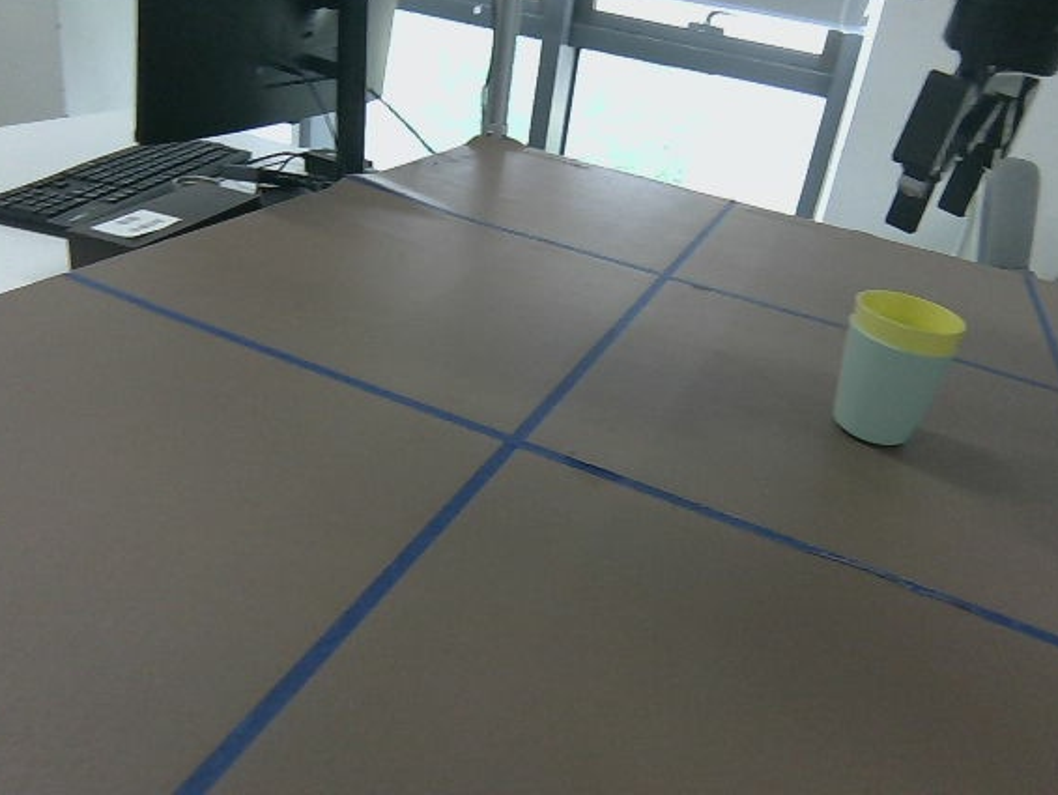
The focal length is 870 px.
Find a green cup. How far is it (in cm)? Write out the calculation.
Pixel: (903, 341)
Edges: (868, 442), (916, 298)
Apparent size = √((916 − 868)² + (442 − 298)²) = 152 px
Physical size ≈ 11.7 cm
Depth = focal length × physical size ÷ apparent size = 870 × 11.7 ÷ 152 = 67.0 cm
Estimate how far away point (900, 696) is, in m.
0.428
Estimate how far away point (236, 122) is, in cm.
97.0
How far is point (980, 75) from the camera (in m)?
0.537
